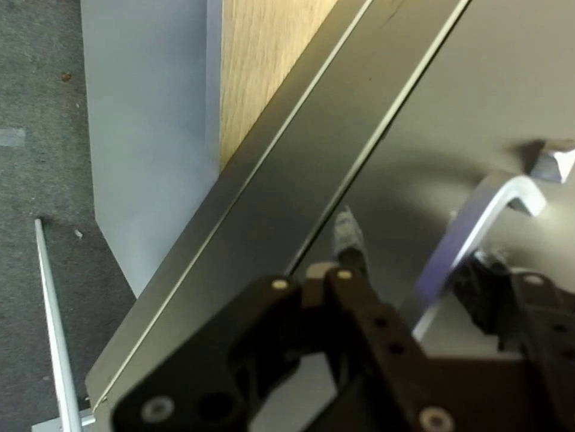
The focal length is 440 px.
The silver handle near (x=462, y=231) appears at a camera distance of 15 cm.
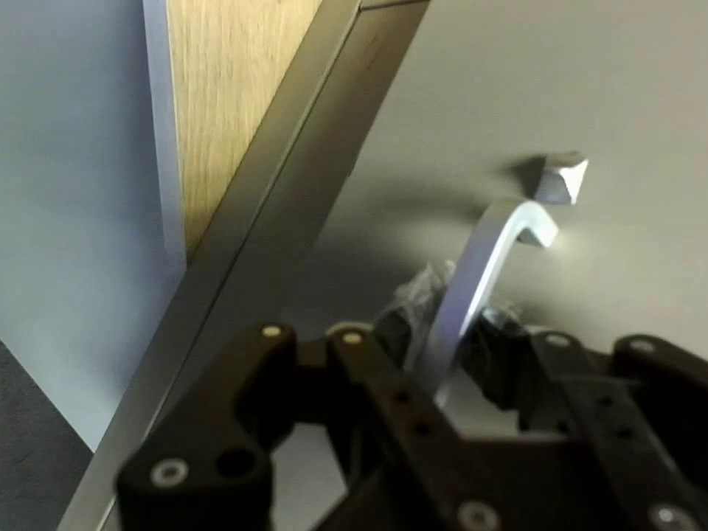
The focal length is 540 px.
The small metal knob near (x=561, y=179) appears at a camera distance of 18 cm.
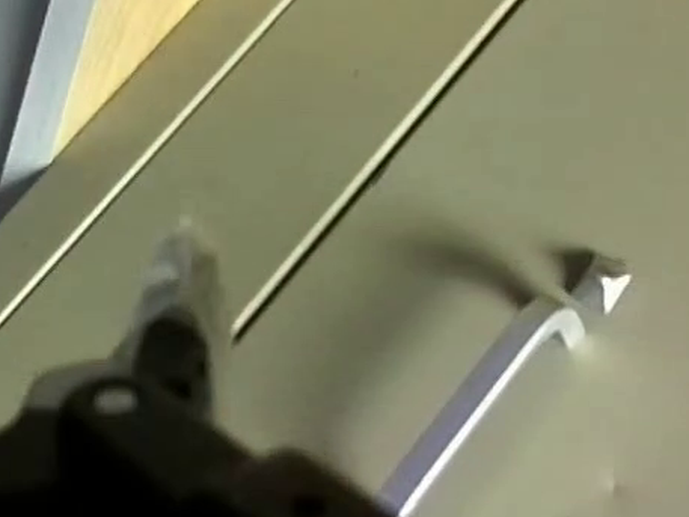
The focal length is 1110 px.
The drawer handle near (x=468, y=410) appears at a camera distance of 32 cm.
